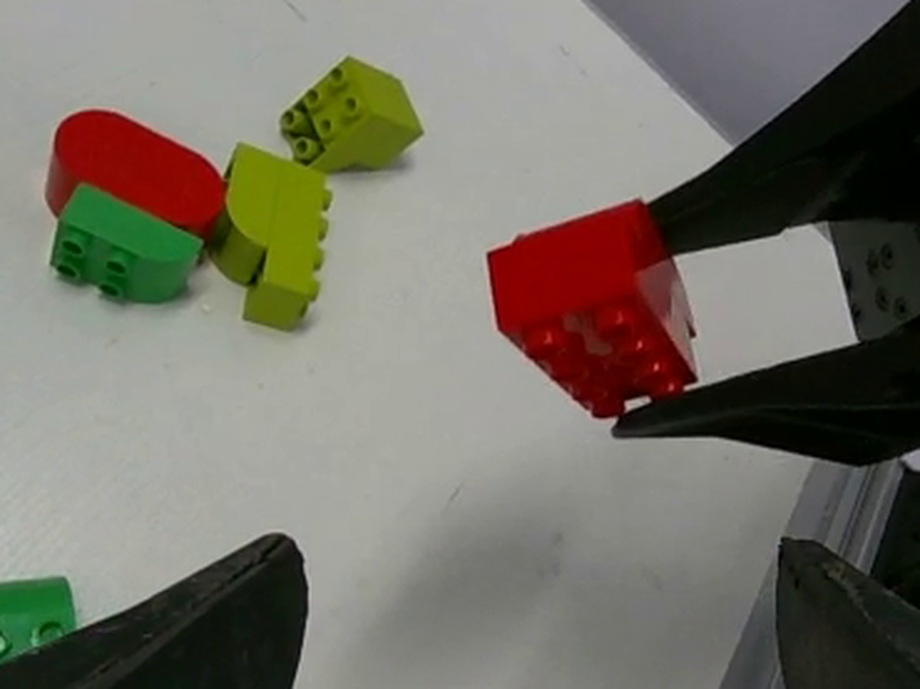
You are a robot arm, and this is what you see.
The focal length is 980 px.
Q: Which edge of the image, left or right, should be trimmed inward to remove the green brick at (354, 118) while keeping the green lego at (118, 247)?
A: right
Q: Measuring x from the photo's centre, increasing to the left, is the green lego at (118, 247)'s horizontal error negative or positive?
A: positive
